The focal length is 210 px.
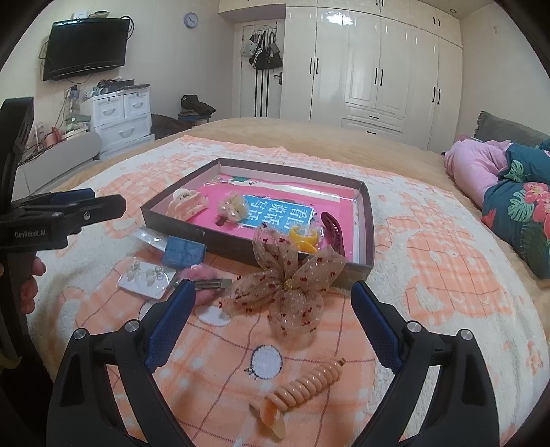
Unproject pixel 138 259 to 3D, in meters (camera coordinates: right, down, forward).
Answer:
(-0.163, 0.041, 0.217)

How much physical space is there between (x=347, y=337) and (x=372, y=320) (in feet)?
0.315

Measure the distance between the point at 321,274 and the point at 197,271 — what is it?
10.8 cm

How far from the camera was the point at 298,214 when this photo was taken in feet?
1.045

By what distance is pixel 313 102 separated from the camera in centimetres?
227.4

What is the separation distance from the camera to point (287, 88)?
2.260 m

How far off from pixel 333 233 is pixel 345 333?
12.2 cm

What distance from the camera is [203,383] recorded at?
116 millimetres

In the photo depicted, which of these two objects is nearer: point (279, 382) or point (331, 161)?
point (279, 382)

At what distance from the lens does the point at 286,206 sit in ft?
1.119

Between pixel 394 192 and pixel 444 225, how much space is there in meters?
0.145

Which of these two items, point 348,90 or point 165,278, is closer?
point 165,278

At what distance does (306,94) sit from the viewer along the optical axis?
224.4 cm

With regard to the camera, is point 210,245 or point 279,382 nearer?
point 279,382

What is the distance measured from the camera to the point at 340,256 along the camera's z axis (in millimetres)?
181

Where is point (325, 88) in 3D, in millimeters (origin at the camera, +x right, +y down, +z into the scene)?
(644, -1680, 2132)

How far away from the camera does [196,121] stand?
2.063 m
